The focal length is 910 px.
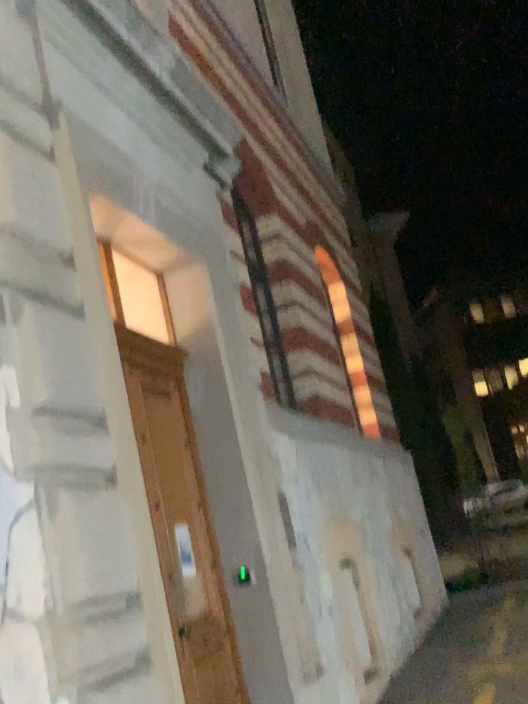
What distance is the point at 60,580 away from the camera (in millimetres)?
3426

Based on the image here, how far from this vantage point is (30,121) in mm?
4166

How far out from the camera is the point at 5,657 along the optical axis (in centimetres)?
301

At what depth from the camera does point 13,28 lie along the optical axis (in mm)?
4242

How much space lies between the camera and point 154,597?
3.97 meters

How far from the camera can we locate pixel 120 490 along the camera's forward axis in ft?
12.8

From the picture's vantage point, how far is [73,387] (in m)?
3.89

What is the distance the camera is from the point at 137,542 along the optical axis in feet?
12.9

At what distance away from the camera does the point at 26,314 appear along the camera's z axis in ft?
12.3
